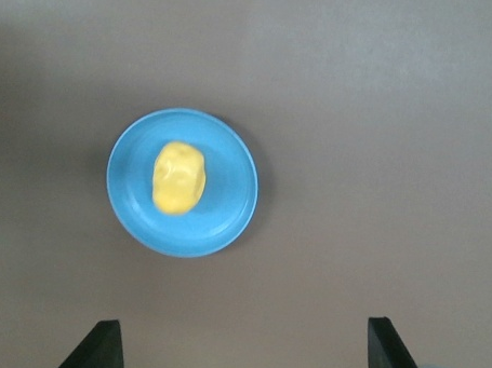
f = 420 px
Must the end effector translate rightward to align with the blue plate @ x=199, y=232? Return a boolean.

false

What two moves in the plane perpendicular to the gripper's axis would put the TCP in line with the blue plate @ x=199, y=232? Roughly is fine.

left 9 centimetres, down 7 centimetres

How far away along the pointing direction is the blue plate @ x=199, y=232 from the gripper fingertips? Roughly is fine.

40 centimetres

